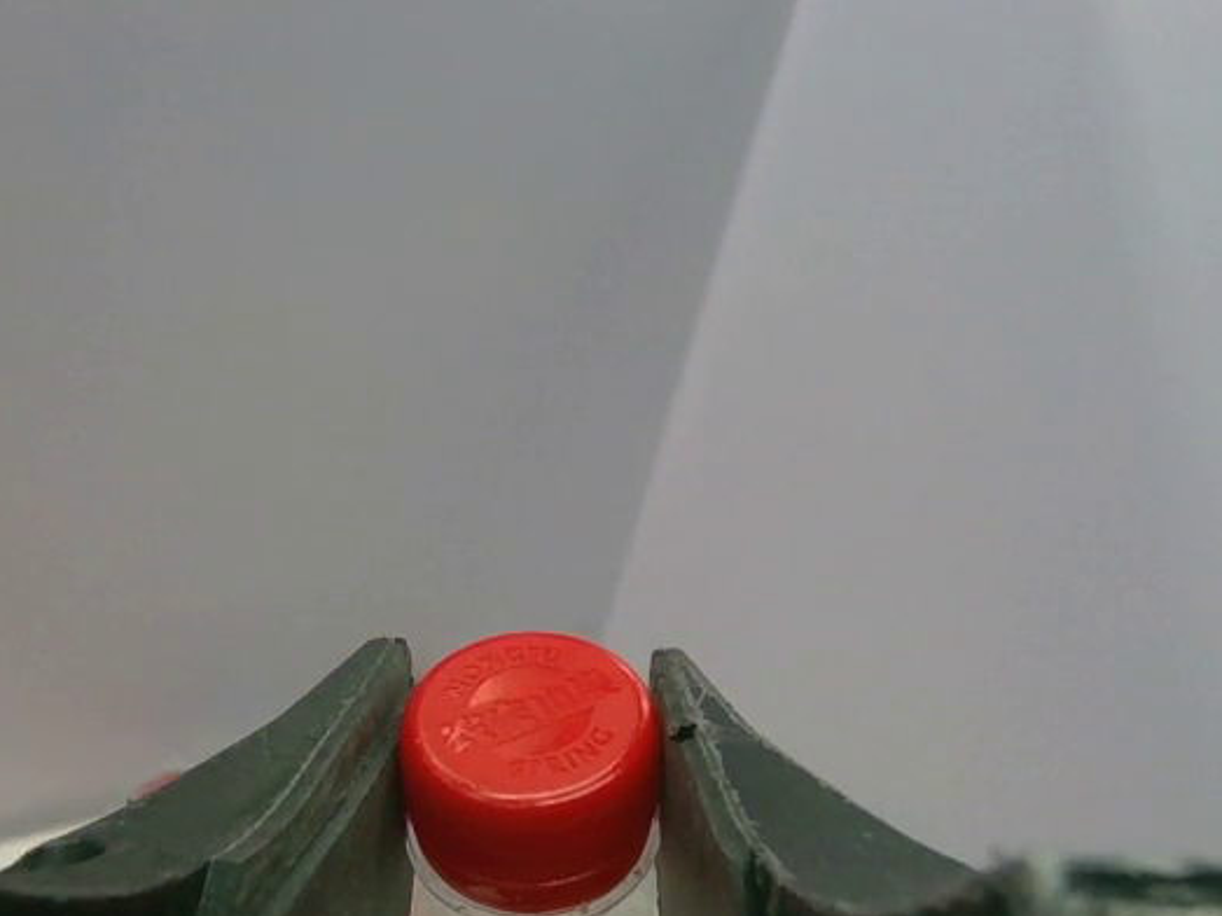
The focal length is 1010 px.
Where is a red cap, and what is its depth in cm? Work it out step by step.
Position in the image: (526, 730)
Edge pixels: (531, 634), (531, 912)
Span in pixels = 912 - 634 = 278 px
Real span ~ 3.2 cm
Distance = focal length * real span / span in pixels = 1010 * 3.2 / 278 = 11.6 cm
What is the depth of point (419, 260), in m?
0.825
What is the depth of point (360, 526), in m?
0.915
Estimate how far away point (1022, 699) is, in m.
0.858
